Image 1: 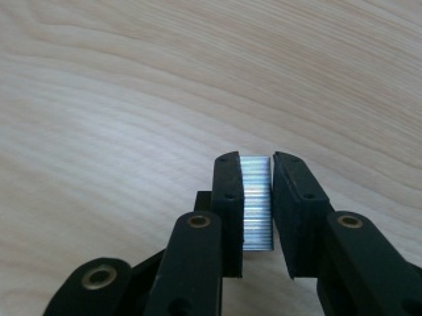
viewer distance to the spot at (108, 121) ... 14.3 cm
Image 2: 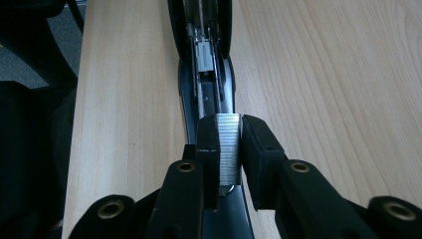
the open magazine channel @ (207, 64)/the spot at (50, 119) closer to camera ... the open magazine channel @ (207, 64)
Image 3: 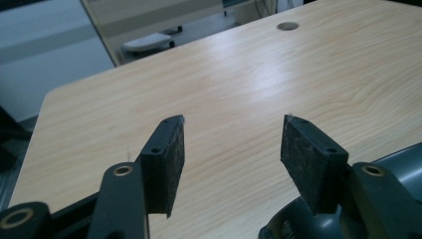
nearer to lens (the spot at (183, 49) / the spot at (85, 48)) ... the spot at (183, 49)
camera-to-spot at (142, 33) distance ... 141.1 cm
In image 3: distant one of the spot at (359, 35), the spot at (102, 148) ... the spot at (359, 35)
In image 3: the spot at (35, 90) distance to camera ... 124.3 cm
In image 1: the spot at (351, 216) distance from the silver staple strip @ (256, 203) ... 3.5 cm
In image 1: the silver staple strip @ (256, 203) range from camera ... 9.8 cm
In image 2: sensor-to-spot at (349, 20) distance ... 24.0 cm
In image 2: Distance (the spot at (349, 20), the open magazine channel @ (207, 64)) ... 18.4 cm
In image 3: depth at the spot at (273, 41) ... 45.9 cm
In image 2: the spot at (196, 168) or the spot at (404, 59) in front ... the spot at (196, 168)
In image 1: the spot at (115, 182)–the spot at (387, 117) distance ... 13.0 cm
